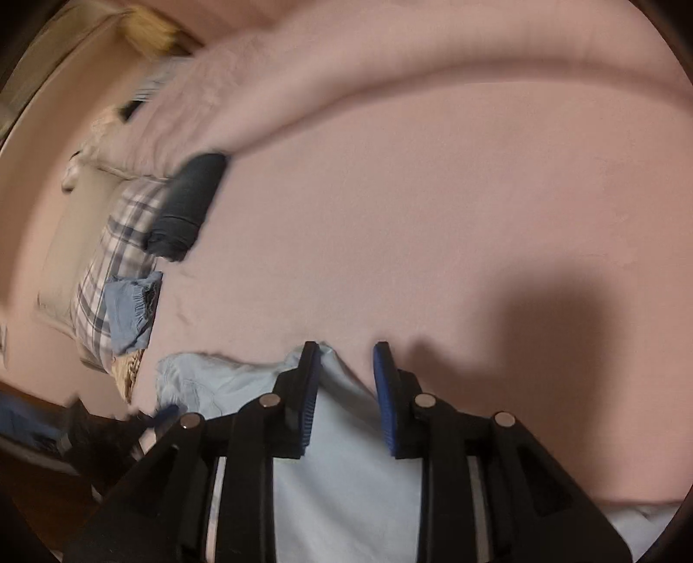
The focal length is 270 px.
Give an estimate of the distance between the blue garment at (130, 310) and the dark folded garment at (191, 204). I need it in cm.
28.9
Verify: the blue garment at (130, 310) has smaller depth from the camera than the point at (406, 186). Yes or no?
No
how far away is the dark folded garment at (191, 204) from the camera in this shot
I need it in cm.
37.9
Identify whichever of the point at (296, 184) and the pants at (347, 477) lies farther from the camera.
point at (296, 184)
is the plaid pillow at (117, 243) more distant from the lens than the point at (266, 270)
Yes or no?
Yes
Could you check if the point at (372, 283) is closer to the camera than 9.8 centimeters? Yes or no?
No
